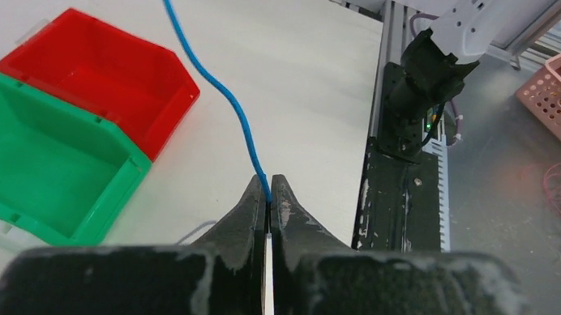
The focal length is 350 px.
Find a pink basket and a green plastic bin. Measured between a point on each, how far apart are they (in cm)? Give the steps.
Pink basket: pixel (541, 93), depth ≈ 62.8 cm
Green plastic bin: pixel (31, 159), depth ≈ 38.7 cm
Offset across the image ≈ 76.4 cm
Depth offset = 62.8 - 38.7 = 24.1 cm
Distance = √(offset across the image² + depth offset²) = √(76.4² + 24.1²) = 80.1 cm
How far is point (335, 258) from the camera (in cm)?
3.3
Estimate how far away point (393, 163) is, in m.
0.512
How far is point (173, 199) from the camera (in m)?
0.404
